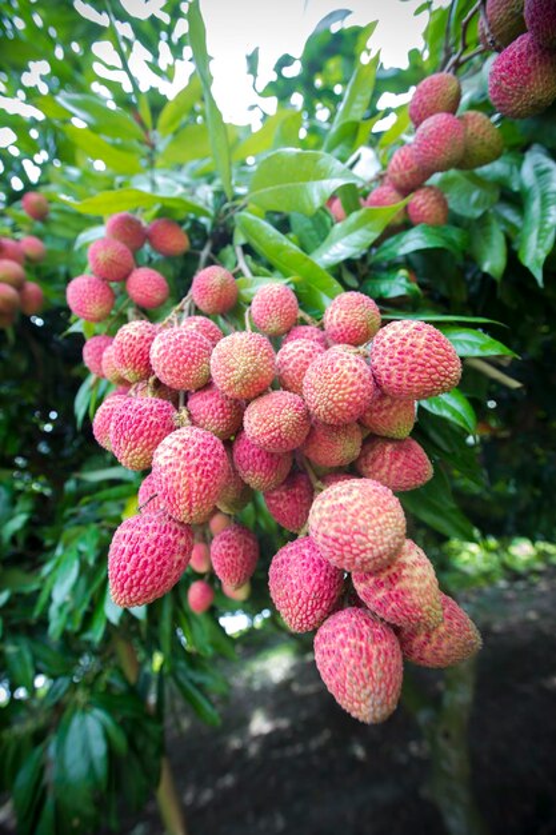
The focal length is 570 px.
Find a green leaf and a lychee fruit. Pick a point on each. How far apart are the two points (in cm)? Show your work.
Green leaf: at (298, 180), depth ≈ 28.5 cm
Lychee fruit: at (360, 663), depth ≈ 17.7 cm
Difference in the image plane ≈ 19.4 cm
Depth difference = 28.5 − 17.7 = 10.8 cm
Distance = √(difference in the image plane² + depth difference²) = √(19.4² + 10.8²) = 22.2 cm
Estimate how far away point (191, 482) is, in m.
0.196
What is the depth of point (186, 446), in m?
0.202
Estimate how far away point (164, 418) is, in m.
0.222
